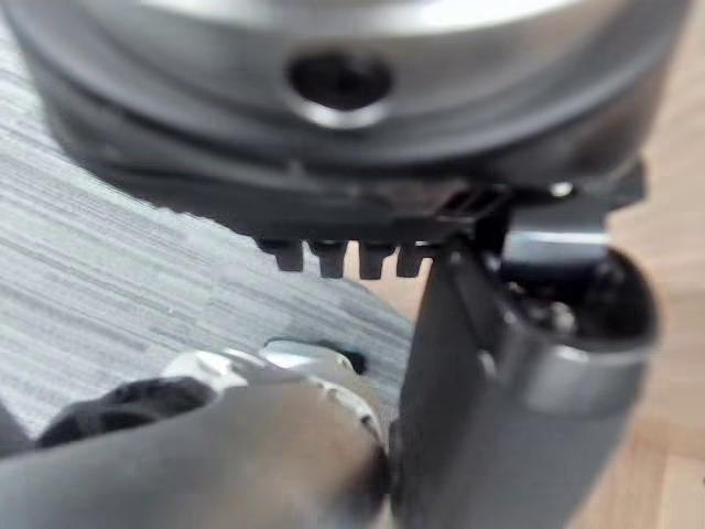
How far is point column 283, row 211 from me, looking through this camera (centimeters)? 6.1 centimeters
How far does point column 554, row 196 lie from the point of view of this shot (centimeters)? 5.2 centimeters
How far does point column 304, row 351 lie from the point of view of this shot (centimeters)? 59.3 centimeters
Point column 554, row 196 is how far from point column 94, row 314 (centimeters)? 67.6 centimeters
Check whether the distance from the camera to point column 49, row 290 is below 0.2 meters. no
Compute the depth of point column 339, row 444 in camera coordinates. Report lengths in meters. 0.089 meters
